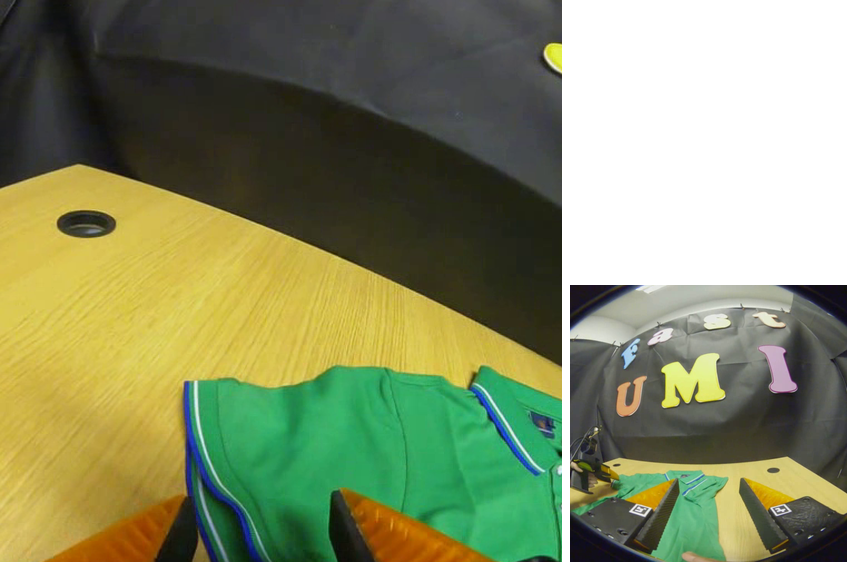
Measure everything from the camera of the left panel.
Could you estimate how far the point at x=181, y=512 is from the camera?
106 millimetres

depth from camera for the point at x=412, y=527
86 millimetres

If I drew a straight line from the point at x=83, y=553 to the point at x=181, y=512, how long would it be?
49 millimetres

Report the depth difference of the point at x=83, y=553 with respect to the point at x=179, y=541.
-27 millimetres

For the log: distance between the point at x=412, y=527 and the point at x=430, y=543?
13 millimetres

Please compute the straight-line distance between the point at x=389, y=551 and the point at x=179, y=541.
73 millimetres

